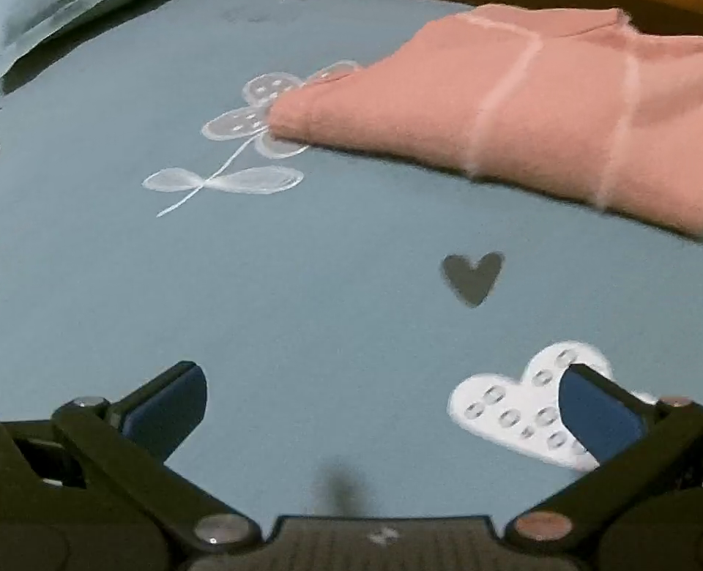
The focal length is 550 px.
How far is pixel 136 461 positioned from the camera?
0.253ft

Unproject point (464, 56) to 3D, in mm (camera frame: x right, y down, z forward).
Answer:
(88, -179, 390)

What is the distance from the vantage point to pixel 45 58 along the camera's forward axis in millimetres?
628

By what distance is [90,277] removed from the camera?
322mm

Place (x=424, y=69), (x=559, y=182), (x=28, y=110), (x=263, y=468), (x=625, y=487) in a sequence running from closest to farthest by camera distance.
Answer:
(x=625, y=487) → (x=263, y=468) → (x=559, y=182) → (x=424, y=69) → (x=28, y=110)

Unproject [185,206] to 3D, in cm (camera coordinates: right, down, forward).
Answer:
(-11.7, -5.3, 36.5)

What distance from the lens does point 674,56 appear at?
1.199 ft

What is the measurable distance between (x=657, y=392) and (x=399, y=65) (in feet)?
1.032

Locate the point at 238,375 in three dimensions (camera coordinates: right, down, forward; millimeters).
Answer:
(-57, 45, 265)

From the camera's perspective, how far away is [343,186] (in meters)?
0.363

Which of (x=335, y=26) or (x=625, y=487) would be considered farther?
(x=335, y=26)

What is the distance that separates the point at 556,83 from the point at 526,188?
0.080m

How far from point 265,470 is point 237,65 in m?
0.440

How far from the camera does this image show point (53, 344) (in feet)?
0.935

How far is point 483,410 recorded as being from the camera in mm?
240

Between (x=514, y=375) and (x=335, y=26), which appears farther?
(x=335, y=26)

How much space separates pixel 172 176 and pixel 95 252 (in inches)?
3.58

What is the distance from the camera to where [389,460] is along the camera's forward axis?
22.9 cm

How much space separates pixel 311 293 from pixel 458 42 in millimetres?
269

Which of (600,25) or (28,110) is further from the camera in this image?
(28,110)

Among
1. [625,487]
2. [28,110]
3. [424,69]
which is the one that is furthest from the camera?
[28,110]

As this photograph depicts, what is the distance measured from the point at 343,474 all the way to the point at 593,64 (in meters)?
0.337

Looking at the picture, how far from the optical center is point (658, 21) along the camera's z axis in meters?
0.492
